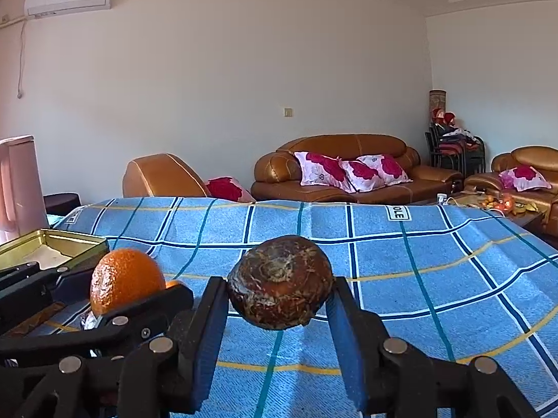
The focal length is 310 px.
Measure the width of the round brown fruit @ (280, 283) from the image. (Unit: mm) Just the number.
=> 38
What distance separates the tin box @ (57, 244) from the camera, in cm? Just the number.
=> 45.1
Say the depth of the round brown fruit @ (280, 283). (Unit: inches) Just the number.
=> 4.2
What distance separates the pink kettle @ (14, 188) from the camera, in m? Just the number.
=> 0.453
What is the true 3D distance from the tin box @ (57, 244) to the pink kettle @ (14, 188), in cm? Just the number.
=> 16.2
